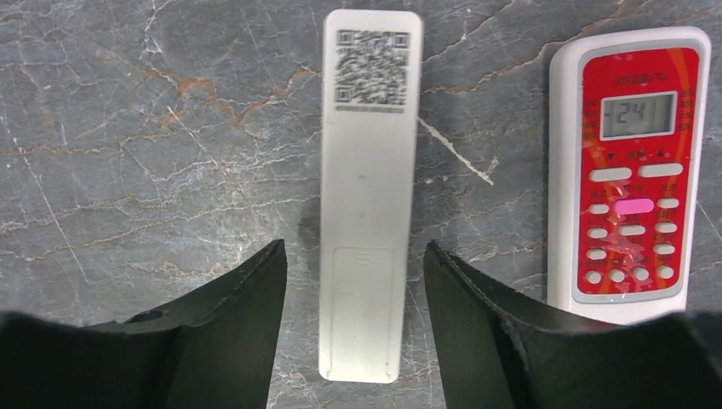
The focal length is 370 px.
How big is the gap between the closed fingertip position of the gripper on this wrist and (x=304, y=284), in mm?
39

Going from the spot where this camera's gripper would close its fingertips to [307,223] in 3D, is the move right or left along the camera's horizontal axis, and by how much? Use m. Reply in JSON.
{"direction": "left", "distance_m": 0.022}

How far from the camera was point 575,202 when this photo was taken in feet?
0.48

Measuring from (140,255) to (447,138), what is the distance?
0.15m

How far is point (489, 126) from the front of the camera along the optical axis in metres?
0.16

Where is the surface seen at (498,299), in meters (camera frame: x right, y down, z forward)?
(0.033, 0.022, 0.086)

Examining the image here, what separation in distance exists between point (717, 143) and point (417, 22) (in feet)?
0.46

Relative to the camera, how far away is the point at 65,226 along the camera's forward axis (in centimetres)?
16.9

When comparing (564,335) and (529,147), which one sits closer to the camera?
(564,335)

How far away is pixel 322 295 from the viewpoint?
0.497 ft

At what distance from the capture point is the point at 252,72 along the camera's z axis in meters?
0.15

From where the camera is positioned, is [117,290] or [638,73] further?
[117,290]

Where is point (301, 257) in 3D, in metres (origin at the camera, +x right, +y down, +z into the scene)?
(-0.026, 0.024, 0.170)

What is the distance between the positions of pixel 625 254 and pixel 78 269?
24.4cm

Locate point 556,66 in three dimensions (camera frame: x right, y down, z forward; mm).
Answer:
(78, -55, 144)

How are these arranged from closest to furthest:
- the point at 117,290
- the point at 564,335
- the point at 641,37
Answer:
the point at 564,335, the point at 641,37, the point at 117,290

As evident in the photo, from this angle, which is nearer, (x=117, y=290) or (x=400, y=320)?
(x=400, y=320)

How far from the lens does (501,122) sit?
0.511ft

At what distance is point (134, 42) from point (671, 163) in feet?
0.72

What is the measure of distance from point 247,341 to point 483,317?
0.06 m

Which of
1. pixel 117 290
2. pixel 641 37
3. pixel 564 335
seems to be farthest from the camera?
pixel 117 290

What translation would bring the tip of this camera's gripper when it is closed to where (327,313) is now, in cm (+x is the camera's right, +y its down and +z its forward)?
(-1.2, 2.8, 0.3)

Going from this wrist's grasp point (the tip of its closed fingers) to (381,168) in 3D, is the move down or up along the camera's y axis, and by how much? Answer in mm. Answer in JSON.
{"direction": "up", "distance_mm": 31}

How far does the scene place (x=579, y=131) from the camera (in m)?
0.14

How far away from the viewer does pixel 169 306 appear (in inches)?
3.31

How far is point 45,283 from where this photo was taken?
0.575 feet

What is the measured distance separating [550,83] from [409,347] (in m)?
0.13
